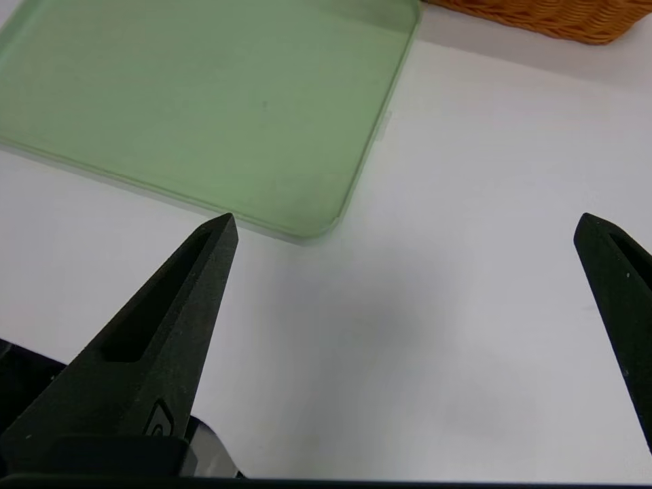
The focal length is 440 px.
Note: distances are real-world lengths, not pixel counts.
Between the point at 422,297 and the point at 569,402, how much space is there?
4.80 inches

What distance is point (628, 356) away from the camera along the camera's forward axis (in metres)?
0.09

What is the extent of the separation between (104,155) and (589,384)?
422 mm

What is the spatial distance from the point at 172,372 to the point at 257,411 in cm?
24.5

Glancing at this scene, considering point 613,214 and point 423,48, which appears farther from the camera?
point 423,48

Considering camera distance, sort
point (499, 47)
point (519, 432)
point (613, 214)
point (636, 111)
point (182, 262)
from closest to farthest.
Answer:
point (182, 262) → point (519, 432) → point (613, 214) → point (636, 111) → point (499, 47)

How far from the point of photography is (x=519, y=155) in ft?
1.15

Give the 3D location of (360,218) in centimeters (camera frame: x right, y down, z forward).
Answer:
(2.8, -2.1, 34.8)

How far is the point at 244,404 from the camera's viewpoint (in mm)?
311

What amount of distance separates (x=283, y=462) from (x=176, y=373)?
0.799ft

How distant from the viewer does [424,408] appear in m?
0.29

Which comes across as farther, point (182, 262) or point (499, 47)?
point (499, 47)

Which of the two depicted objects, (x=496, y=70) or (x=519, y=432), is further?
(x=496, y=70)

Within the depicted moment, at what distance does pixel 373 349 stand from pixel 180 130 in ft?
0.82

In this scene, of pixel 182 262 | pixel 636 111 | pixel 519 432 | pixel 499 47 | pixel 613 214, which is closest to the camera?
pixel 182 262

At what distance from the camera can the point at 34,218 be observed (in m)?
0.38

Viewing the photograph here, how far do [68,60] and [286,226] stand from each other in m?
0.28

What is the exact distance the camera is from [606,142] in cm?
34.5

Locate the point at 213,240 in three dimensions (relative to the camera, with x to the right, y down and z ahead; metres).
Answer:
(-0.026, -0.001, 0.108)

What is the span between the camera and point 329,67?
40.0cm

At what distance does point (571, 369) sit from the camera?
11.39 inches

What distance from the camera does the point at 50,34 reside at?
450 millimetres

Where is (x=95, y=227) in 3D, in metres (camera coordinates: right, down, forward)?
(-0.185, -0.014, 0.373)
